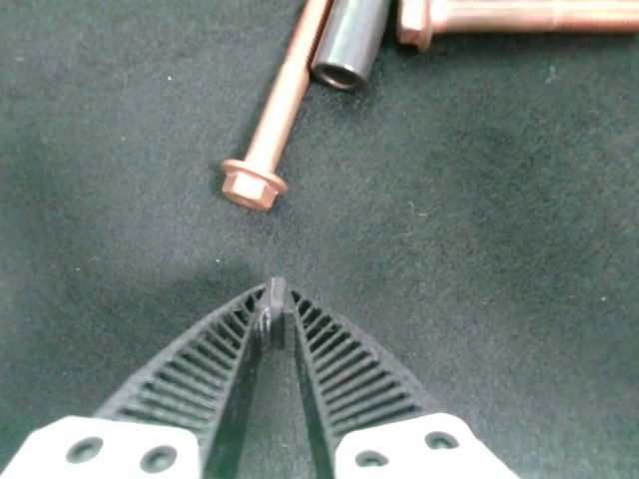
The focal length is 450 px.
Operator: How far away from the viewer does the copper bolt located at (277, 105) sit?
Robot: 13.7 centimetres
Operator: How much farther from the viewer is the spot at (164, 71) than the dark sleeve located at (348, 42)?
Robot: 2.1 centimetres
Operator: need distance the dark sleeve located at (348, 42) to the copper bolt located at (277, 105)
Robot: 2.8 centimetres
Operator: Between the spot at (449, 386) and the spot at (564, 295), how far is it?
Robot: 4.2 centimetres
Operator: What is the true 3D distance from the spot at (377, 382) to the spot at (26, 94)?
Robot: 15.6 centimetres
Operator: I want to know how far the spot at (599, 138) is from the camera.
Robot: 13.3 centimetres
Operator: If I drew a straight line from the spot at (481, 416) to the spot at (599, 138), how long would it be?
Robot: 8.8 centimetres
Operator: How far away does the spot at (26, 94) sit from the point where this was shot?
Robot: 15.9 centimetres
